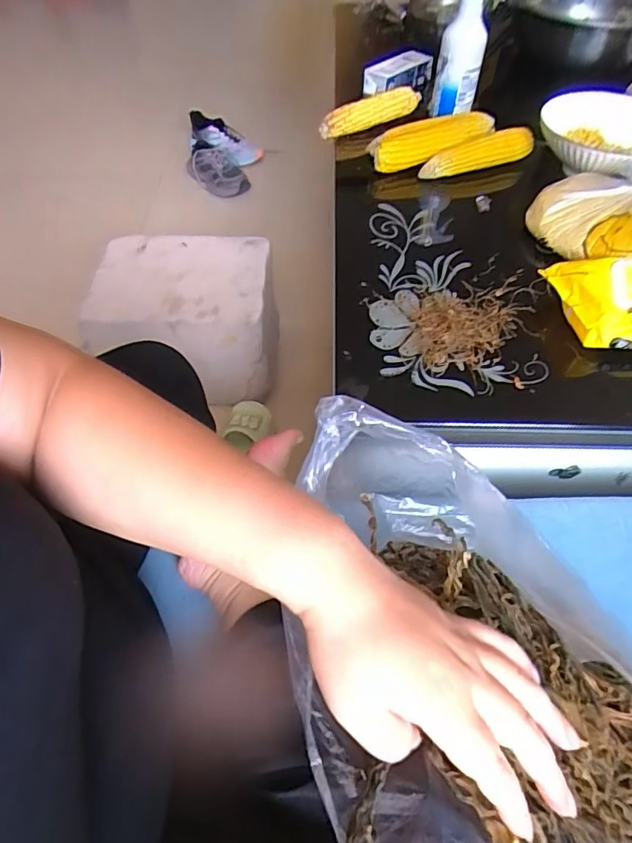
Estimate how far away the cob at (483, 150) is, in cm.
76.4
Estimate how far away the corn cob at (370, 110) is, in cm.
84.9
